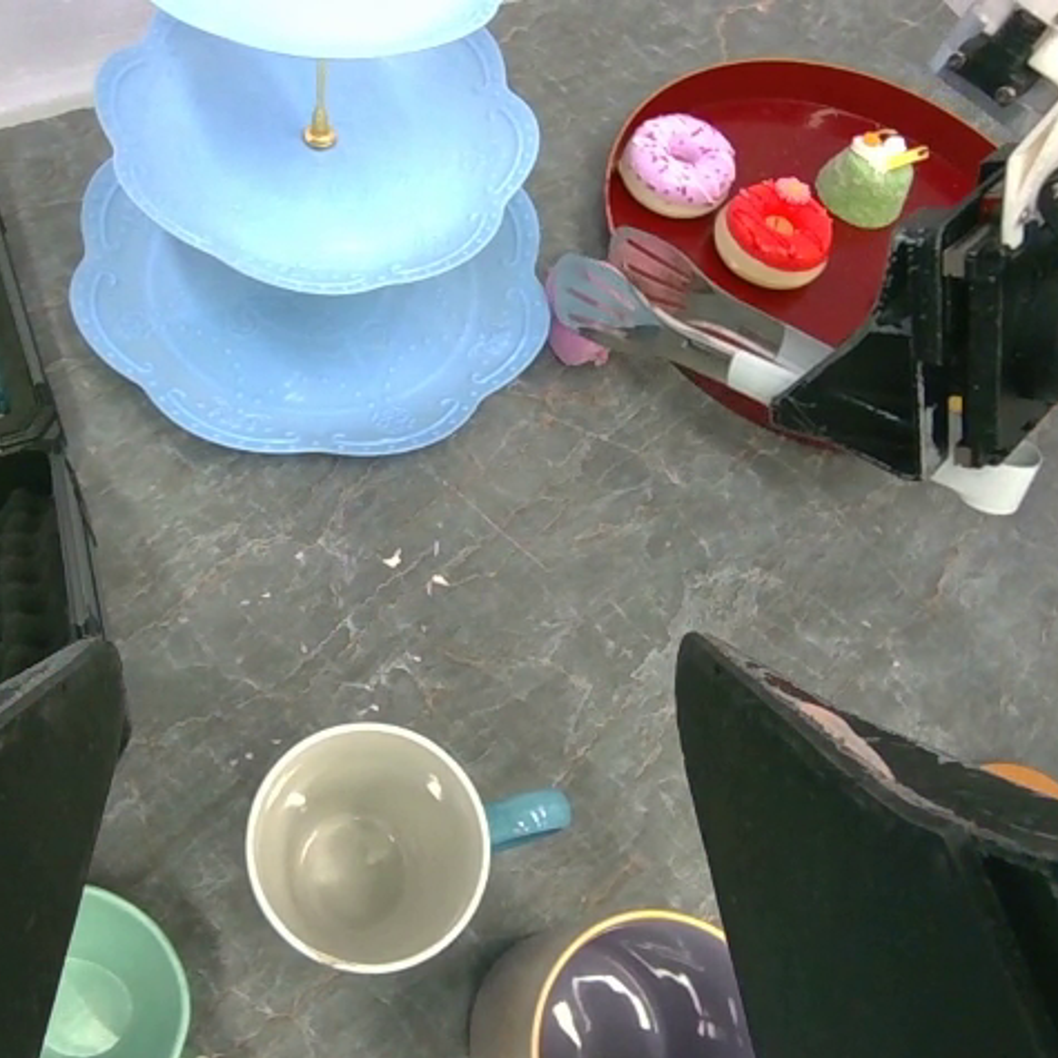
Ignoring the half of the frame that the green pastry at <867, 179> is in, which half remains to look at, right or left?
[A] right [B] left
B
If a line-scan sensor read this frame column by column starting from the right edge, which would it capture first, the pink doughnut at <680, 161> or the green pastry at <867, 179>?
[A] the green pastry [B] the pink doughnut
A
